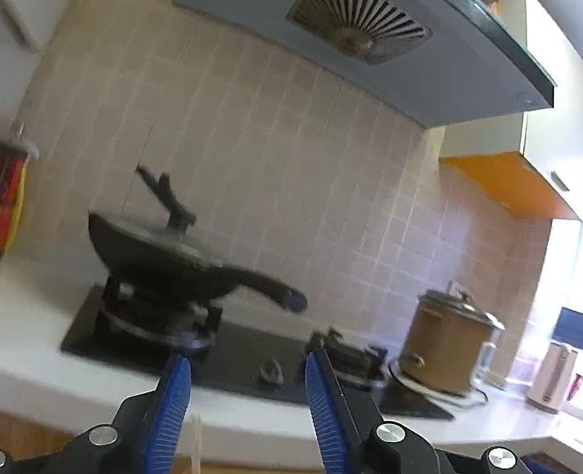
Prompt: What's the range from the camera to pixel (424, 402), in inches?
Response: 28.2 in

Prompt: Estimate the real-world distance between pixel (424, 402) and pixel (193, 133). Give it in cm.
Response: 83.3 cm

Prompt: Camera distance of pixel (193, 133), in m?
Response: 0.916 m

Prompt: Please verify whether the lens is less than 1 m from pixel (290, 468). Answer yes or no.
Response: Yes

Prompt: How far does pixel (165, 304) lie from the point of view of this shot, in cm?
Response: 61.8 cm

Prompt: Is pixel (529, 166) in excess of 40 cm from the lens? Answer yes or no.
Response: Yes

